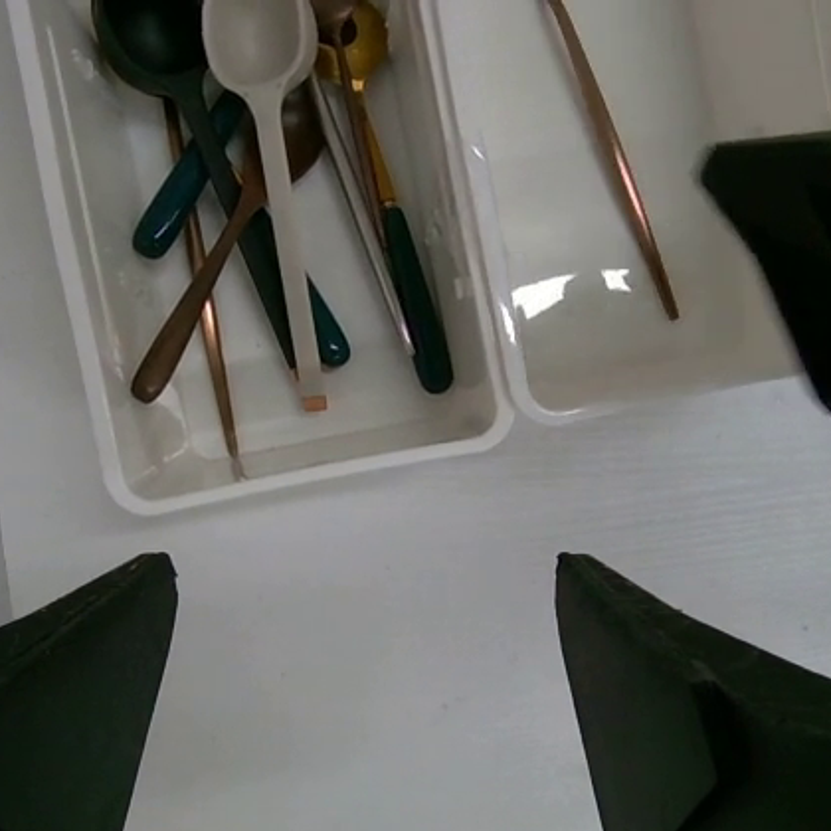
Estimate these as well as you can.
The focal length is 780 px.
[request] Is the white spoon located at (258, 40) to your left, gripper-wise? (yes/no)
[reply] yes
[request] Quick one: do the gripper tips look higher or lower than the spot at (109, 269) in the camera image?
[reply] lower
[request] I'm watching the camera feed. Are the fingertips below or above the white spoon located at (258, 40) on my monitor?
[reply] below
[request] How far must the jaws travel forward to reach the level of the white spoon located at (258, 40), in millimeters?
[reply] 254 mm
